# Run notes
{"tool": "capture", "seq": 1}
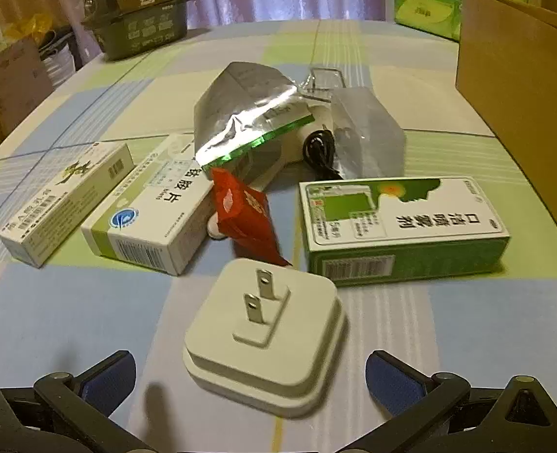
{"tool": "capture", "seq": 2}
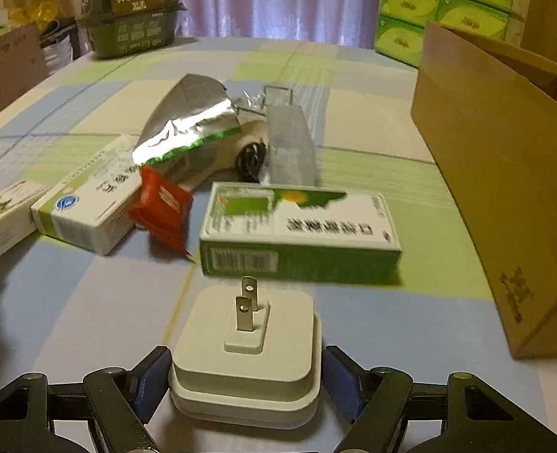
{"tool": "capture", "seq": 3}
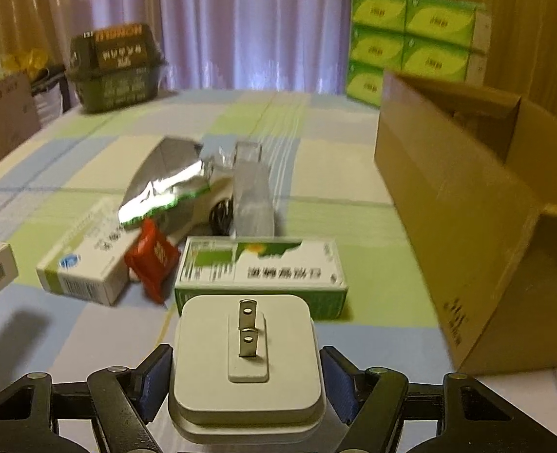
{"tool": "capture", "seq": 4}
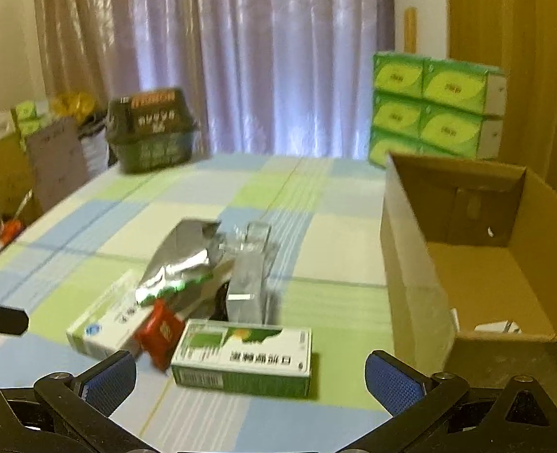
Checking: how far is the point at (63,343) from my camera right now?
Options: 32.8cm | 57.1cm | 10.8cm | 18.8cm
32.8cm
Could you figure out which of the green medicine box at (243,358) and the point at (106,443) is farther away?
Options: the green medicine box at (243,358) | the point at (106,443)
the green medicine box at (243,358)
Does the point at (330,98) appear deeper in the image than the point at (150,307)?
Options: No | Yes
Yes
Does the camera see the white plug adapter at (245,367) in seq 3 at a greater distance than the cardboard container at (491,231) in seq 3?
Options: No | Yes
No
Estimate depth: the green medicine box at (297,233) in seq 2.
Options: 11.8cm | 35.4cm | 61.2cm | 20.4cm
20.4cm
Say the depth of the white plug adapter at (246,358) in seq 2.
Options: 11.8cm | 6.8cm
11.8cm
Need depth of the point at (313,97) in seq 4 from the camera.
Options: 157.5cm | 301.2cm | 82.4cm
157.5cm
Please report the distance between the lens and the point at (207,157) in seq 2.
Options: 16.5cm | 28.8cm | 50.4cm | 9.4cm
28.8cm
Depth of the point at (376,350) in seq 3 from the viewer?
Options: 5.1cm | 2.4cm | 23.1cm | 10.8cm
23.1cm
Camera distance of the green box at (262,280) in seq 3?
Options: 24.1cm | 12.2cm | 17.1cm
24.1cm
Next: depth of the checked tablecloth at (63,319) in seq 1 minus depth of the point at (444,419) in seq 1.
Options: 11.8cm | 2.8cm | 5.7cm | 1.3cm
11.8cm
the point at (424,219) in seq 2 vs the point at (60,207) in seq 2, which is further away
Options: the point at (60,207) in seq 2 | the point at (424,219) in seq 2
the point at (424,219) in seq 2
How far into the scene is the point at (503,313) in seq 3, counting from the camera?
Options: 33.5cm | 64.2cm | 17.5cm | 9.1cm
17.5cm
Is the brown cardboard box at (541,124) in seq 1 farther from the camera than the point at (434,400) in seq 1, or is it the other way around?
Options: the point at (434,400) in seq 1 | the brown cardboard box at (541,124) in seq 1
the brown cardboard box at (541,124) in seq 1
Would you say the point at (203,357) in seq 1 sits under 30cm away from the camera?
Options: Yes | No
Yes
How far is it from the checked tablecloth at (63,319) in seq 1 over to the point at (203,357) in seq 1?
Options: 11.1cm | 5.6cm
11.1cm
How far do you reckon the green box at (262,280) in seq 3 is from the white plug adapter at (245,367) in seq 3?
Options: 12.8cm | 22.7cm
12.8cm
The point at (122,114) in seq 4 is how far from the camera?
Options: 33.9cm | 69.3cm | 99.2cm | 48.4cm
69.3cm
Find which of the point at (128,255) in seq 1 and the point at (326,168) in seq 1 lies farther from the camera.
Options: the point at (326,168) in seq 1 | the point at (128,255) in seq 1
the point at (326,168) in seq 1
